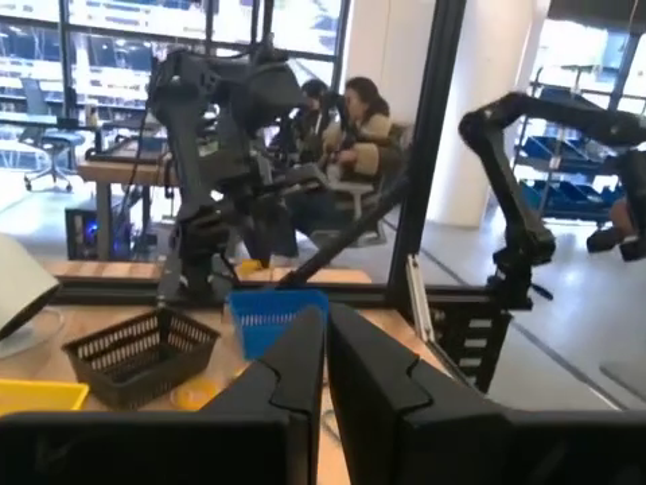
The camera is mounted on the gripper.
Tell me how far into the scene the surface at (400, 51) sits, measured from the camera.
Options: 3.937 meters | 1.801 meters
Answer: 3.937 meters
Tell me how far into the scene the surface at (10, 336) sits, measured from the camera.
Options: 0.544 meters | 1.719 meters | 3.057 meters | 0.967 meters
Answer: 0.544 meters
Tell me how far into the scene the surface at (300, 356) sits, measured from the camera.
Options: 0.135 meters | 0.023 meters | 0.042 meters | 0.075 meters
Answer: 0.075 meters
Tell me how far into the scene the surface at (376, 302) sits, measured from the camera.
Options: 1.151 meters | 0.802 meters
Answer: 0.802 meters
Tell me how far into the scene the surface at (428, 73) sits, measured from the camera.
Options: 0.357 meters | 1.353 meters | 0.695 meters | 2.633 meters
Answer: 0.695 meters
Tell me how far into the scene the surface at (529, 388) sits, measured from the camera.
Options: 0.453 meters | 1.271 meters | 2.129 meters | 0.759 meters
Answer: 2.129 meters
